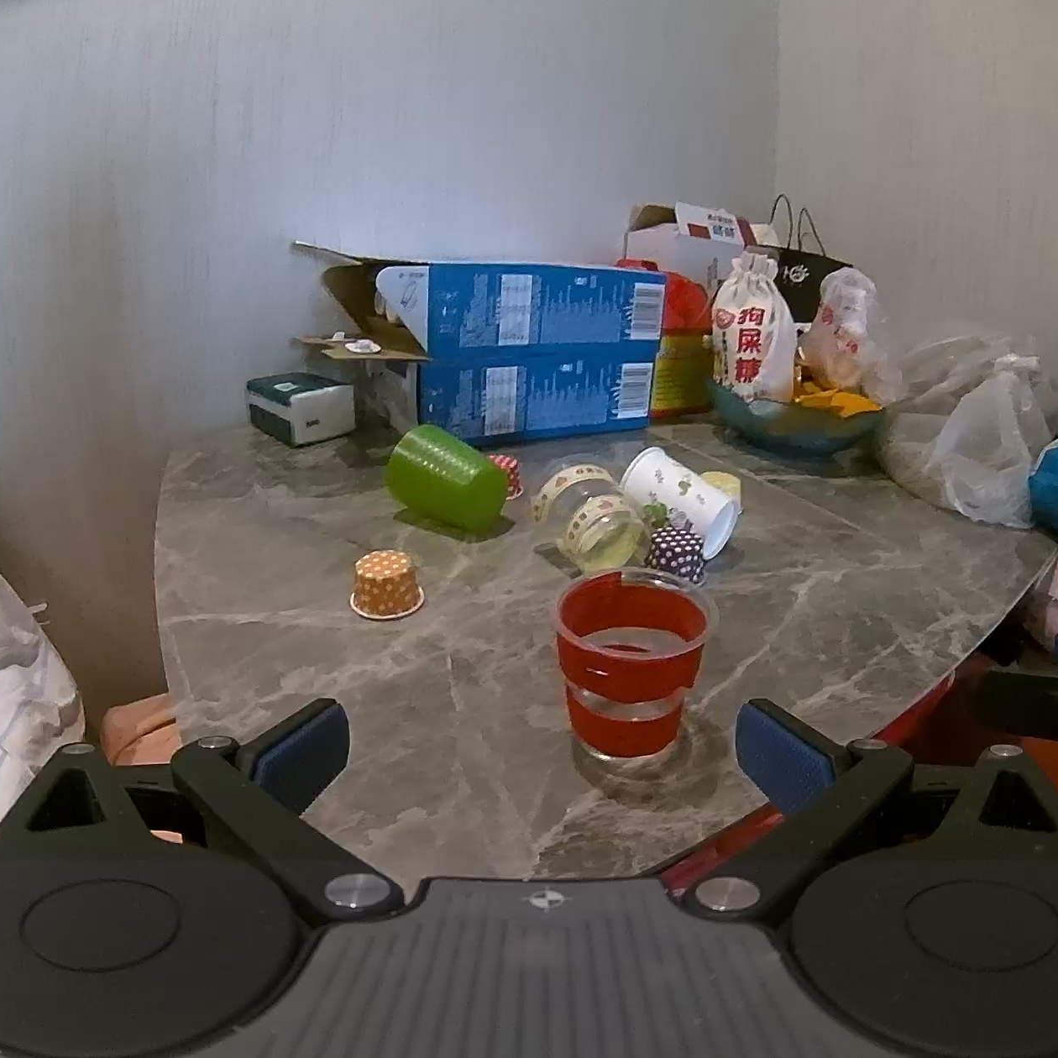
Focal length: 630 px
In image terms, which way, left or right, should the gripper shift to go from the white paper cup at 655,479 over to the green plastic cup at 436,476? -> left
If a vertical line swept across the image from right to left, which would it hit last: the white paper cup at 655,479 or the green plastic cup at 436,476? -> the green plastic cup
